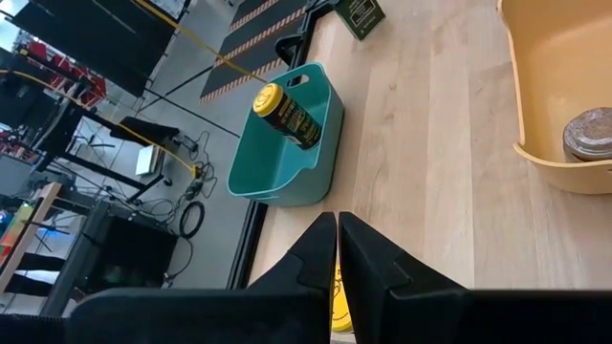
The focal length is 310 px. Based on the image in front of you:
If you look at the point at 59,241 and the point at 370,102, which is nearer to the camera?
the point at 370,102

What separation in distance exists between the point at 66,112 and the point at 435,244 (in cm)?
300.7

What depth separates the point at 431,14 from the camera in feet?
1.482

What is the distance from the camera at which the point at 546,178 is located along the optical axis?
24.8cm

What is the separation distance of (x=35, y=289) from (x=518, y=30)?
12.288ft

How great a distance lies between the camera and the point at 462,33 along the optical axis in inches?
15.76

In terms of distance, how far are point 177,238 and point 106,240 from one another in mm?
477

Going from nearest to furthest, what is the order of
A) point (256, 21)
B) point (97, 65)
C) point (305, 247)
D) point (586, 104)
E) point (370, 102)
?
point (305, 247), point (586, 104), point (370, 102), point (256, 21), point (97, 65)

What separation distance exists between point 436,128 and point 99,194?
11.162 feet

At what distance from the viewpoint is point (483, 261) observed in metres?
0.273

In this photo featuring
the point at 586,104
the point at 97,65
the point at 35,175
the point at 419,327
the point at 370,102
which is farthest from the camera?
the point at 97,65

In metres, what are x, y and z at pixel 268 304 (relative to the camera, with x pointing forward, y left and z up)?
(0.035, 0.005, -0.015)

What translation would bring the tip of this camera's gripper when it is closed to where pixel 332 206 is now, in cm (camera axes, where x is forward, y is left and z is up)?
(30.2, -2.2, -2.3)

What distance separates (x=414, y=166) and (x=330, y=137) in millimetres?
123

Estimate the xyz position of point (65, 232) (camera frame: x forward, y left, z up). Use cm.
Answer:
(232.9, 184.7, -43.9)

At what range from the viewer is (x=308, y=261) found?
0.227 feet

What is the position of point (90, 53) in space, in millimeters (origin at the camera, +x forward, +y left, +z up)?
(3964, 2822, 1568)

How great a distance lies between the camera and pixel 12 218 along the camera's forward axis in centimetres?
201.6

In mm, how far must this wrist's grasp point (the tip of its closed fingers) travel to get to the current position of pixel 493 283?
224

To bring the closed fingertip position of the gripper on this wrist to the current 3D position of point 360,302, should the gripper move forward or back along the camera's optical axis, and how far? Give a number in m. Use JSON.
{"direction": "back", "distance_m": 0.028}

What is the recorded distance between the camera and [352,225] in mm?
92

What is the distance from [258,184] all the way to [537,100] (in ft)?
1.196

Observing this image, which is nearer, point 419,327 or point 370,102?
point 419,327

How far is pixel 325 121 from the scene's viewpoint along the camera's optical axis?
421mm

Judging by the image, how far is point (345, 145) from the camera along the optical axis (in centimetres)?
44.6

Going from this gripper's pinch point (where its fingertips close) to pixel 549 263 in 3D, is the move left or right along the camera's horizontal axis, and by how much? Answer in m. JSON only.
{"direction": "right", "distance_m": 0.181}

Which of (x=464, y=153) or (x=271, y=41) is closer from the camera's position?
(x=464, y=153)
